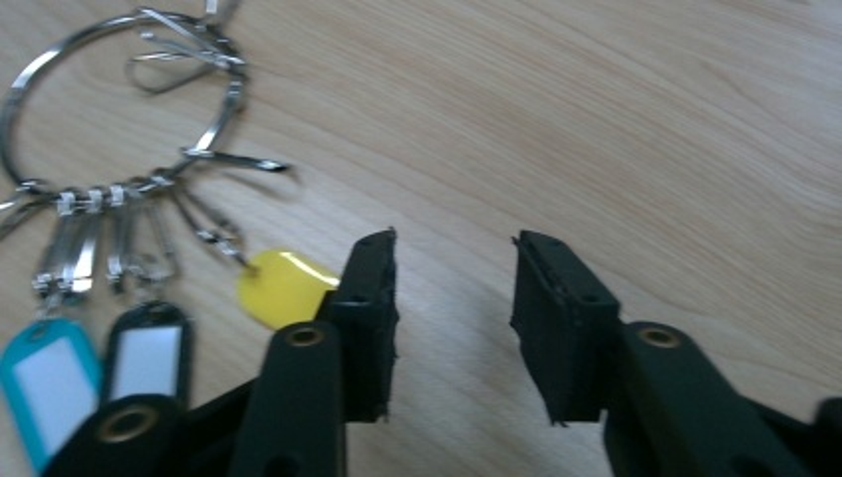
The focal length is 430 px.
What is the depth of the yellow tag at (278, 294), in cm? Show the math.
True span: about 2.2 cm
Edge pixels: (261, 321), (304, 256)
Apparent span = sqrt((304 - 261)^2 + (321 - 256)^2) = 78 px
Distance from the camera = focal length * true span / apparent span = 430 * 2.2 / 78 = 12.1 cm
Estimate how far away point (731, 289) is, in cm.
13.0
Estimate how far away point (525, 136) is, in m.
0.15
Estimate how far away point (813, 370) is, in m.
0.12
